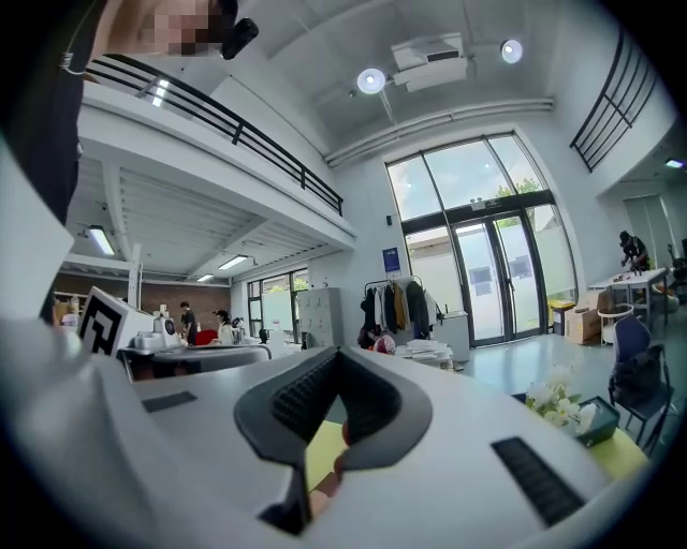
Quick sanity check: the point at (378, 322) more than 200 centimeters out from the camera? yes
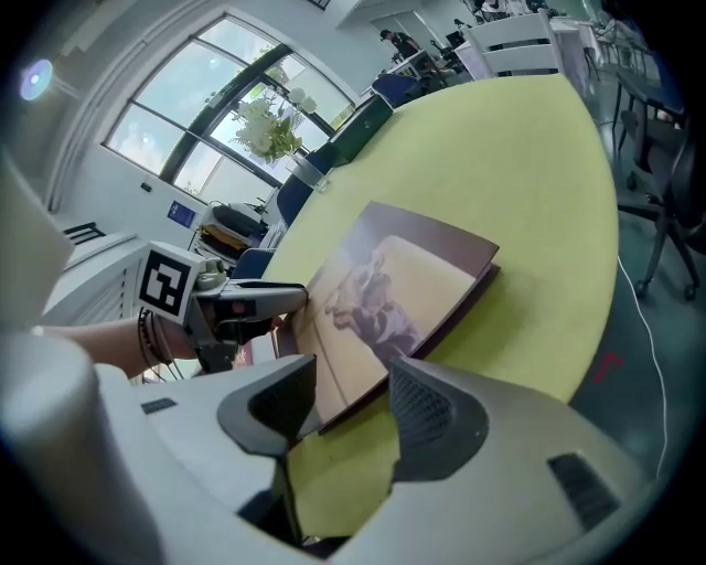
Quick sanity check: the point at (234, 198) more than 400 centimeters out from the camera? no
